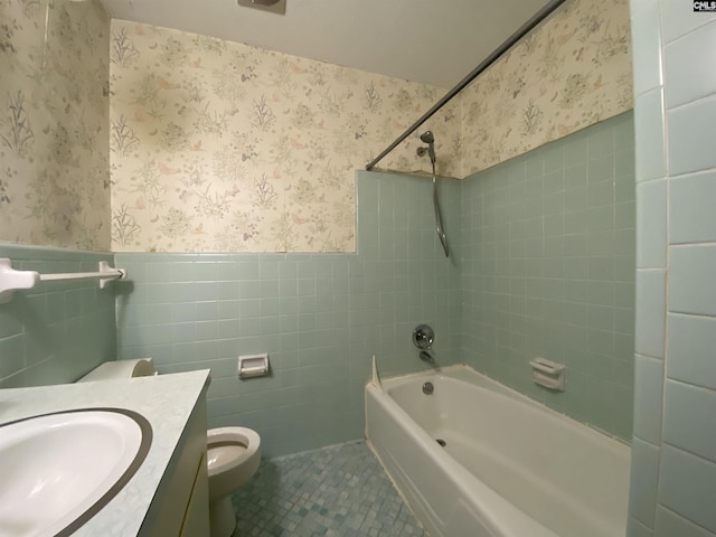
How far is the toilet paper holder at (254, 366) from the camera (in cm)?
133.3
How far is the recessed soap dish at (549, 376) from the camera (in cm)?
121.6
